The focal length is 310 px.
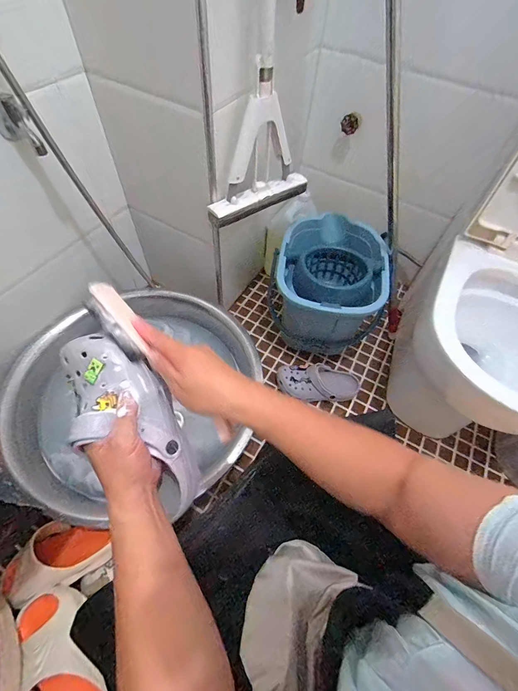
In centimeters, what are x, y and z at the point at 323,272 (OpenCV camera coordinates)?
(18.5, -21.2, 88.4)

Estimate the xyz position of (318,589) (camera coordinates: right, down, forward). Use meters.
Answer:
(0.070, 0.289, 0.362)

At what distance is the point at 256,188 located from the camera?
0.718m

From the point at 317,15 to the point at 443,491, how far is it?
1.057 metres

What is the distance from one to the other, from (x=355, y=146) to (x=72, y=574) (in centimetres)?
127.8

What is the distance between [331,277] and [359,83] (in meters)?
0.491

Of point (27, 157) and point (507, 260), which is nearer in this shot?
point (27, 157)

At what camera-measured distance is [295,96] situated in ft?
3.015

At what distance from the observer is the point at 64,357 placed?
351 mm

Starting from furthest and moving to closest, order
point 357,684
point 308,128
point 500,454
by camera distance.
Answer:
point 308,128 → point 500,454 → point 357,684

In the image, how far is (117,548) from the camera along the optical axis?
0.969 feet

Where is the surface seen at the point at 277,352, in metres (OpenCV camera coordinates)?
(0.061, 0.024, 1.025)

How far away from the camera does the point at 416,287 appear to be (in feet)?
3.856

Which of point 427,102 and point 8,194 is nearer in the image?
point 8,194

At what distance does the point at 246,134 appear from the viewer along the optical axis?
61.2 centimetres

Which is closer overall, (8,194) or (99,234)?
(8,194)

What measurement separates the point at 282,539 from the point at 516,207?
873 millimetres

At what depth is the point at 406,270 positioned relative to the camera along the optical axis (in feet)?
3.808

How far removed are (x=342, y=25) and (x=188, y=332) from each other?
2.823 feet

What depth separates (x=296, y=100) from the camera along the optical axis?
92.6 cm

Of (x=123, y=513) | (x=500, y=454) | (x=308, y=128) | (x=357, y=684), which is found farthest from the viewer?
(x=308, y=128)

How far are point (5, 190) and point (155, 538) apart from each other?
739mm

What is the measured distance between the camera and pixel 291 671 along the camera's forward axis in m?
0.294
